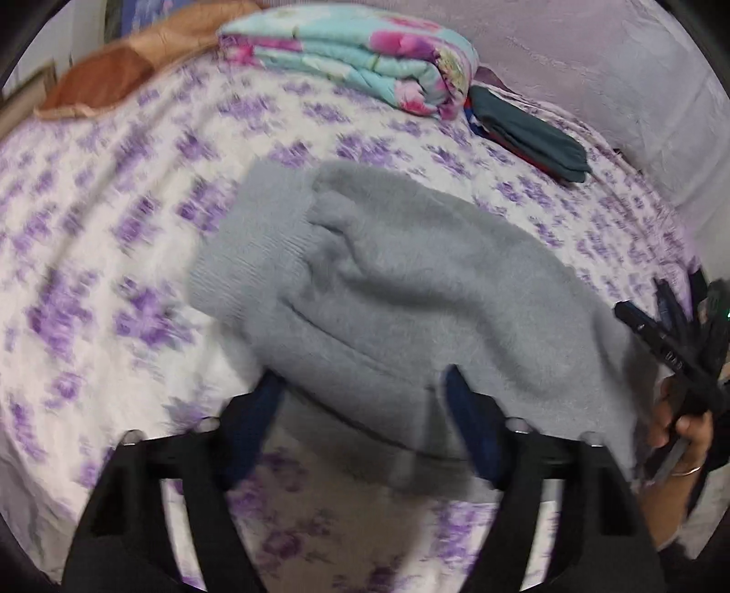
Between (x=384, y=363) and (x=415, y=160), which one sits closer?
(x=384, y=363)

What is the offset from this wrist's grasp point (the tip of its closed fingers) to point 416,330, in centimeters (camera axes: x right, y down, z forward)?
(3.0, -1.9, 1.9)

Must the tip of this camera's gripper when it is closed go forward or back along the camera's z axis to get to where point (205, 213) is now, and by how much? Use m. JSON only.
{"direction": "forward", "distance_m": 0.048}

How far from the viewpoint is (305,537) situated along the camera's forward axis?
106 mm

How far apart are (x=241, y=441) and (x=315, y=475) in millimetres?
72

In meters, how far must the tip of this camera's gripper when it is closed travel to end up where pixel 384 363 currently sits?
0.013

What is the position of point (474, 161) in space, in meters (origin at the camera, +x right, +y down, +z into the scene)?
(0.153, -0.189, 0.328)

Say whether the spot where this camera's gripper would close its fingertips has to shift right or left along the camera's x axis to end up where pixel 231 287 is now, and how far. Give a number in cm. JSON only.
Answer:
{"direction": "left", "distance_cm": 5.7}

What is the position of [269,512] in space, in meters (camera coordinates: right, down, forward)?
(-0.048, 0.109, 0.108)

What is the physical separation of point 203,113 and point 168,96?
95mm

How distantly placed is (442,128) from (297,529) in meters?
0.445

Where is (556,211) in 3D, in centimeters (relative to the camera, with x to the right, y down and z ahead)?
(31.0, -14.2, 35.3)

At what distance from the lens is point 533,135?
40.1cm

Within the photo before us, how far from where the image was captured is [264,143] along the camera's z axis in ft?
0.758

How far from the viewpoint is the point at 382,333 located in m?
0.142

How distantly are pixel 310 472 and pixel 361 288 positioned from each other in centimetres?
10.0

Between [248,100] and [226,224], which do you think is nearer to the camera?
[226,224]

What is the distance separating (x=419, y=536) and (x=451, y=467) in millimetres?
48

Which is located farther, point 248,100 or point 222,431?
point 248,100

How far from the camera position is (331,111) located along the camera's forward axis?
28.5 centimetres

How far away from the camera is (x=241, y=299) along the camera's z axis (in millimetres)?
117

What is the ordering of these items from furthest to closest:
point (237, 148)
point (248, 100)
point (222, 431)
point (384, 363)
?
point (248, 100), point (237, 148), point (384, 363), point (222, 431)

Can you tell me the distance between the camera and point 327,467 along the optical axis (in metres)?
0.127

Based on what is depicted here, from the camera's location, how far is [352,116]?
292 mm

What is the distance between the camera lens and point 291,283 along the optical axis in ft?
0.418

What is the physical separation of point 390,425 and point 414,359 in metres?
0.037

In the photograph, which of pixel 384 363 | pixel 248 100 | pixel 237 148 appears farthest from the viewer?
pixel 248 100
